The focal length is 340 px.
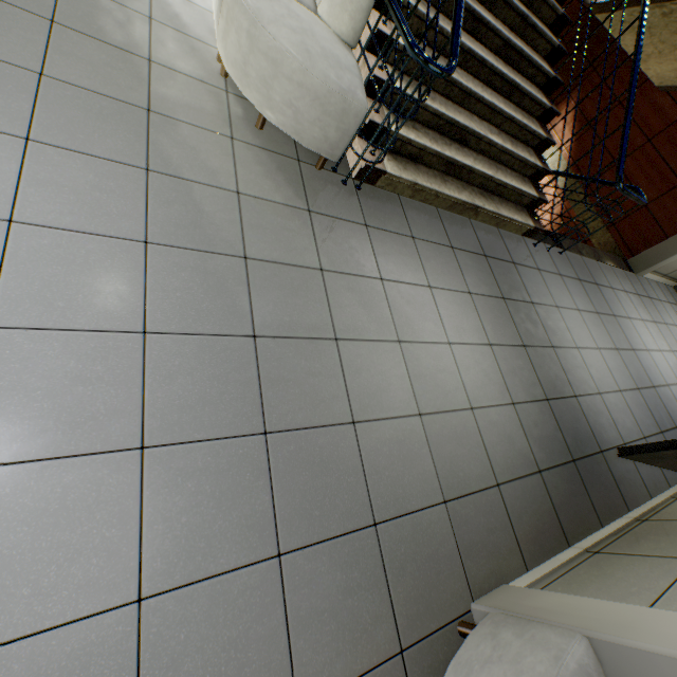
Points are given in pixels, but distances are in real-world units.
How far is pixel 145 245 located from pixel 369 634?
2059mm

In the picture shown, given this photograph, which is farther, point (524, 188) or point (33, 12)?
point (524, 188)

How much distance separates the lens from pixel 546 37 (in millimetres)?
3744

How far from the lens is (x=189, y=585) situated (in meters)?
1.22

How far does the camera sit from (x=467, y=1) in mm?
3066

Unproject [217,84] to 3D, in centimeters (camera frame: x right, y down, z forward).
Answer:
(-89, -187, 249)

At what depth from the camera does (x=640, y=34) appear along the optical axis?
3291 mm

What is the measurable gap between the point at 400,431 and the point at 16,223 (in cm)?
209

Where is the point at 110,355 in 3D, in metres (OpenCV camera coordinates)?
(-0.95, 0.07, 1.41)

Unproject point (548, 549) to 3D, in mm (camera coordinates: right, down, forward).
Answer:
(1347, 1354, 2172)

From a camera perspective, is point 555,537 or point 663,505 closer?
point 555,537

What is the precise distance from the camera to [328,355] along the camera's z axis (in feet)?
6.42

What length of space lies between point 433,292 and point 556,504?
1763mm

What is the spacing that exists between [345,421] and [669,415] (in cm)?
456

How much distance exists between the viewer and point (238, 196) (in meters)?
2.13

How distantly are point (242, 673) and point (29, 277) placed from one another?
1.71 m

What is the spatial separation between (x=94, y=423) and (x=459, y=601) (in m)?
1.89

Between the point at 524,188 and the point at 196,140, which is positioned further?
the point at 524,188

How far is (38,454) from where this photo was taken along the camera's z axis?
117 cm

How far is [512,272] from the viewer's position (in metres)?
3.60

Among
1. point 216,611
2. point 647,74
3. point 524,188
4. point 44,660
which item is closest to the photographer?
point 44,660

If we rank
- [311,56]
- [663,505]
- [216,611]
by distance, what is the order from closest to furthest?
[216,611], [311,56], [663,505]

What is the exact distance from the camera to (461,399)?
2365 millimetres
